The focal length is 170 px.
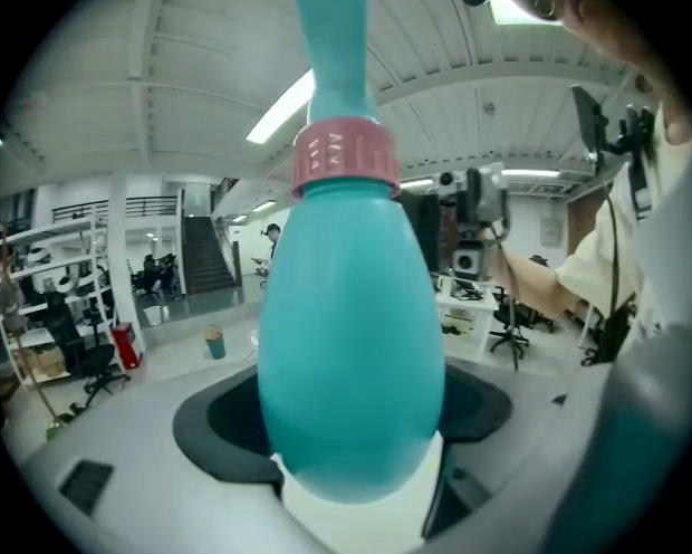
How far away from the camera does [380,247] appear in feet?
0.36

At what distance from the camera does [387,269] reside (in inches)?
4.28

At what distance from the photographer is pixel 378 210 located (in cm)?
11.4

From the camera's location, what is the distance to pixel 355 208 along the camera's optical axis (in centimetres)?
11.2

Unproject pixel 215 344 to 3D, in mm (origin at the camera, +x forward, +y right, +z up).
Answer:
(1729, -1628, -848)

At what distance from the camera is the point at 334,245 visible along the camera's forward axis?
0.11 metres

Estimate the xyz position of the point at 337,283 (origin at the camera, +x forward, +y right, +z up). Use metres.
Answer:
(0.106, -0.005, -0.004)

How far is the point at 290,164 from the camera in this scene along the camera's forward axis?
2.69 metres

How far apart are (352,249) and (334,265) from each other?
0.01 m

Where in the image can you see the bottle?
(351,359)

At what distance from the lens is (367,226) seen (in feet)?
0.36

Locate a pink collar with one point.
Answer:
(345, 158)

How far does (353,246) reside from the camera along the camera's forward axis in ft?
0.36
